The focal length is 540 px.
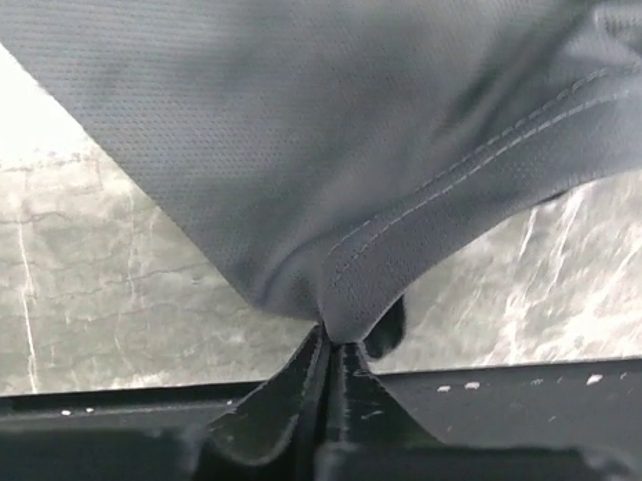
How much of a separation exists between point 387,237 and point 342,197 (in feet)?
0.056

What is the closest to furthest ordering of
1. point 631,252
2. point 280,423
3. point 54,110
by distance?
1. point 280,423
2. point 54,110
3. point 631,252

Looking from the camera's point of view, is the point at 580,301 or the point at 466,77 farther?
the point at 580,301

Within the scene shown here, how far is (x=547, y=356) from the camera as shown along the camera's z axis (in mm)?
190

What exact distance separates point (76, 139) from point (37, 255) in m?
0.032

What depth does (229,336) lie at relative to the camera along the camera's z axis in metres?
0.161

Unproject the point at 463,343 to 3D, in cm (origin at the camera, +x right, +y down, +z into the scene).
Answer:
(4.9, 3.5, 18.0)

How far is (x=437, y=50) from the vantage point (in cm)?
13.7

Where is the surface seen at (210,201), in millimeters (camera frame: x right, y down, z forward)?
(-28, -10, 142)

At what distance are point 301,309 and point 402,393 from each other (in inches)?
2.07

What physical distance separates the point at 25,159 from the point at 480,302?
13.4 cm

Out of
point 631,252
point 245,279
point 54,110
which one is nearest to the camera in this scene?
point 54,110

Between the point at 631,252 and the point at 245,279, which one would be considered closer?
the point at 245,279

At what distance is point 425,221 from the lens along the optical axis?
15.1 cm

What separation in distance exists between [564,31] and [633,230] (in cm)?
7.4

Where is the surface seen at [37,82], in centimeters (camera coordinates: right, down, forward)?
(-6.2, -3.5, 12.5)

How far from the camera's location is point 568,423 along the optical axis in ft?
0.670

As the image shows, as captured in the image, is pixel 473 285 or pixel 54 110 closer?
pixel 54 110

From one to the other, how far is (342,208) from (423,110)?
3.4 cm

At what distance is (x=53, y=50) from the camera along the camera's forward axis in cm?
12.3

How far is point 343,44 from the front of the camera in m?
0.133

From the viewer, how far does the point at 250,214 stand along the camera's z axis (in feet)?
0.476

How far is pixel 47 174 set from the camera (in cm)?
13.3
